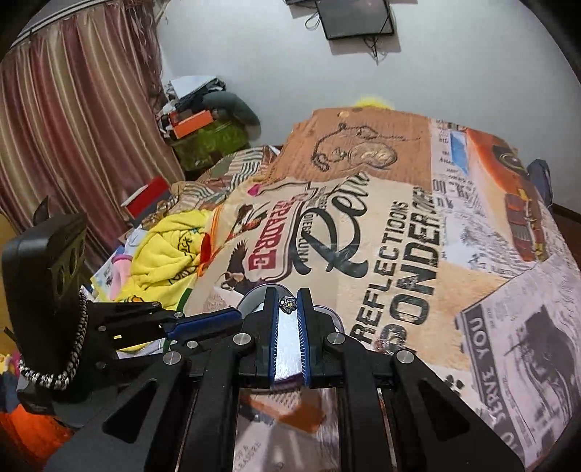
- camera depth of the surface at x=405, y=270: 21.2 cm
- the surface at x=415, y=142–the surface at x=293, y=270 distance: 51.5 cm
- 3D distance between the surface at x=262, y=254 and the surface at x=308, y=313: 19.5 cm
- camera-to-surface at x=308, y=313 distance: 9.7 cm
